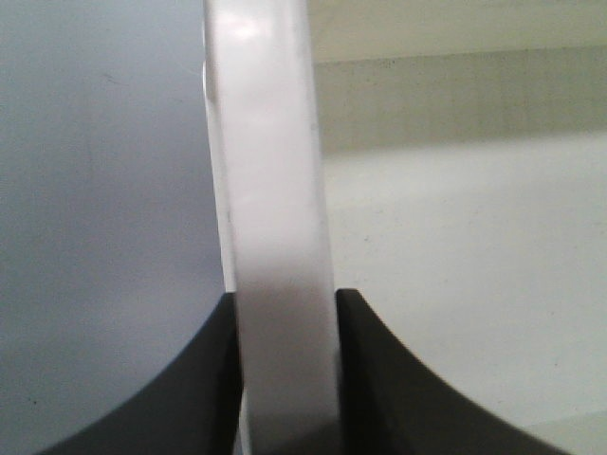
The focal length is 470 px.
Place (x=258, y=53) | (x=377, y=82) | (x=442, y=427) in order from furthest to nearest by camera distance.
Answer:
(x=377, y=82), (x=258, y=53), (x=442, y=427)

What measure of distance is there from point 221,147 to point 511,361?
0.284m

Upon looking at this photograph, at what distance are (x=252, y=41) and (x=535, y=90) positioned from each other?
0.295 m

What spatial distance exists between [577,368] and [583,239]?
8.6 cm

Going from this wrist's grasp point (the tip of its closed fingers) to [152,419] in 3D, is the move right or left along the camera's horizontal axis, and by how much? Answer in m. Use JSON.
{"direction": "left", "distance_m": 0.020}

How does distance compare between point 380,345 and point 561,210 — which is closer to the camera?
point 380,345

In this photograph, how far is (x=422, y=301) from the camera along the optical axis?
0.295m

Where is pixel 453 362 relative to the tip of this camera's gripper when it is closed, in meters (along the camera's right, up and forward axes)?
(0.100, -0.066, 0.173)

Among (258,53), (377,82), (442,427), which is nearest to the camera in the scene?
(442,427)

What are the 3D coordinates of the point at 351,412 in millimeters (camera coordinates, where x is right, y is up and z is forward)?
(12, -43, 99)

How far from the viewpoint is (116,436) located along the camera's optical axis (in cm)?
6.3

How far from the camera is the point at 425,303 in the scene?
0.296m

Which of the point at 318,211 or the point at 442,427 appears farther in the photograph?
the point at 318,211

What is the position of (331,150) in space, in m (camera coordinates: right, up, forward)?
(0.024, 0.036, 0.293)

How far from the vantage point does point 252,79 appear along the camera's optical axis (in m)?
0.089

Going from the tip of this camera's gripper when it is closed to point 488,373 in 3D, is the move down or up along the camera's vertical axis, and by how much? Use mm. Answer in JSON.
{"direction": "down", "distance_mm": 74}

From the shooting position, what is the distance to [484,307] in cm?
30.2

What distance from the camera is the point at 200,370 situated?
83 mm

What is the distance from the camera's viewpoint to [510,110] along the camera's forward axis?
0.317 metres

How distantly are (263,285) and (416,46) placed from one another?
25.0cm

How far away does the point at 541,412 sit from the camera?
1.026 ft

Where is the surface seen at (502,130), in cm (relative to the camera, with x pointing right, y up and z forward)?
(13.9, 5.1, 31.4)

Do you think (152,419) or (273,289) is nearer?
(152,419)

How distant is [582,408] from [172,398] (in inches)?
13.62

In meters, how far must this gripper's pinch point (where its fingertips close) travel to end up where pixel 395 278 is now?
0.183

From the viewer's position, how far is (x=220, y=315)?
10.4 cm
